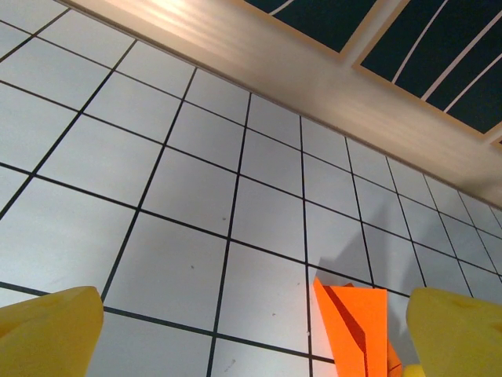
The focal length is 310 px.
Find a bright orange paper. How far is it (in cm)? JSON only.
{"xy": [353, 312], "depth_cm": 30.7}
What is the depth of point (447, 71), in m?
0.525
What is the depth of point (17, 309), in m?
0.076
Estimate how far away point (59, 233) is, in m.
0.266
